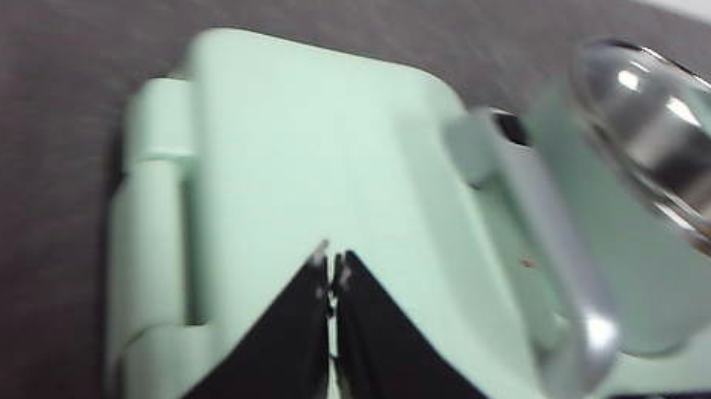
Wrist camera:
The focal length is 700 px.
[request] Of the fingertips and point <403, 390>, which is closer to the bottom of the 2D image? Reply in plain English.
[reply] Point <403, 390> is closer to the bottom edge than the fingertips.
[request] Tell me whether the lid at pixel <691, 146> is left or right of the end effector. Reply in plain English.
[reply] The answer is right.
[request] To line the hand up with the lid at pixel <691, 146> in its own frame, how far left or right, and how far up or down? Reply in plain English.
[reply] Shift 184 millimetres to the right and 75 millimetres down.
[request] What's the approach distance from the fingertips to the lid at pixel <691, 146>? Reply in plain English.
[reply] 227 millimetres from the fingertips.
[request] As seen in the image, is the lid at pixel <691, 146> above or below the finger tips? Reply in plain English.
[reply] In the image, the lid at pixel <691, 146> is above the finger tips.
